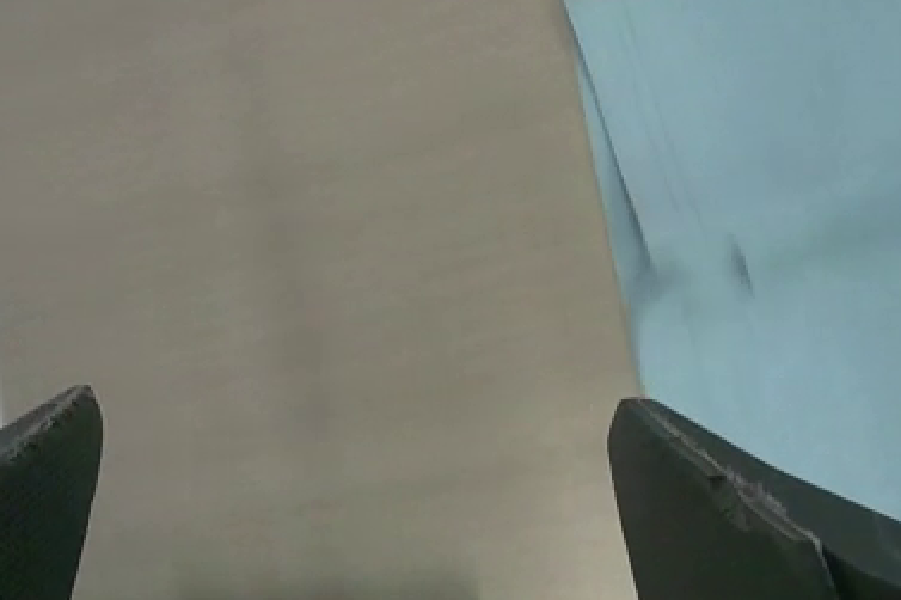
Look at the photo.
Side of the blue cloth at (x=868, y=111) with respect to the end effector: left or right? right
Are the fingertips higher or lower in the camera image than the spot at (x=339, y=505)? higher
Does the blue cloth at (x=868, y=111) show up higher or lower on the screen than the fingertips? higher
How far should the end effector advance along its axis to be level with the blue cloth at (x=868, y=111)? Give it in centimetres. about 20.2 centimetres
